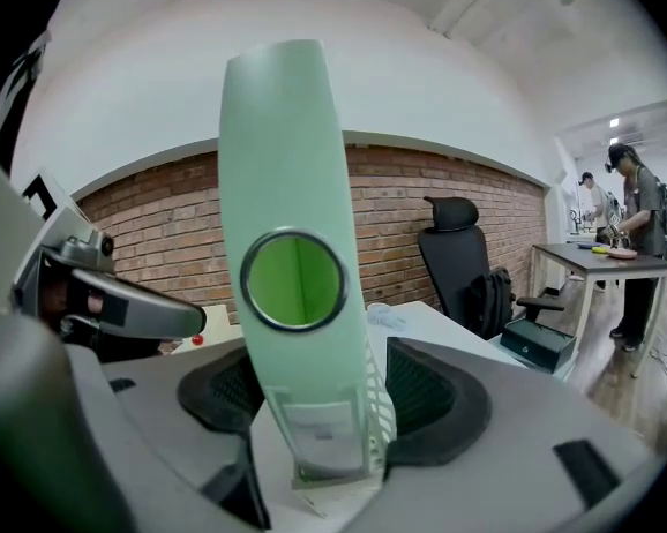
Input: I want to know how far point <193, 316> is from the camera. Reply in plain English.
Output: About 0.108 meters from the camera.
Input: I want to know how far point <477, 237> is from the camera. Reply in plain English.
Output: About 0.718 meters from the camera.
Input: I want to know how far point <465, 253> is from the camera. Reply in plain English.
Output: About 0.668 meters from the camera.
